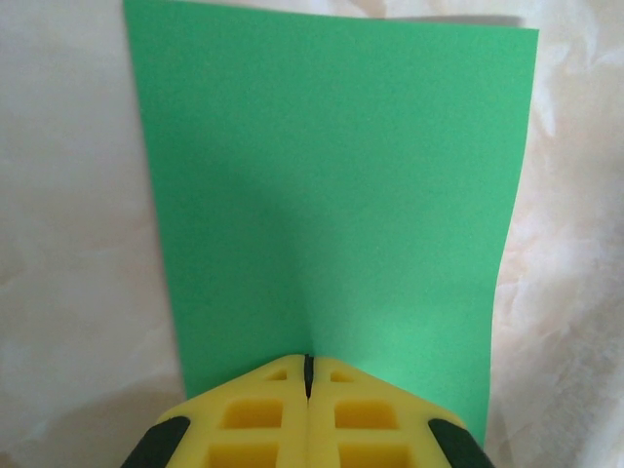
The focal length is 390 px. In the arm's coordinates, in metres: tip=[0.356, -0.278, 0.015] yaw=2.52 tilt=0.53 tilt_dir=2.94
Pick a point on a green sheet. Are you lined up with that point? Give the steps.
Green sheet: at (334, 156)
Where the gripper would land: (305, 373)
Gap right in the picture: about 0.006 m
Gap up in the picture: about 0.053 m
Picture right, in the arm's axes = (cos(yaw), sin(yaw)) = (cos(2.52), sin(2.52)) = (-0.813, 0.582)
Picture up, in the arm's axes = (-sin(yaw), cos(yaw)) = (-0.582, -0.813)
Move = gap right * picture right + gap up * picture up = 0.006 * (-0.813, 0.582) + 0.053 * (-0.582, -0.813) = (-0.036, -0.040) m
Target = tip + move = (0.356, -0.278) + (-0.036, -0.040) = (0.320, -0.318) m
Length of the move = sqrt((-0.036)^2 + (-0.040)^2) = 0.054 m
Lined up (within 0.02 m)? 0.054 >= 0.02, so no
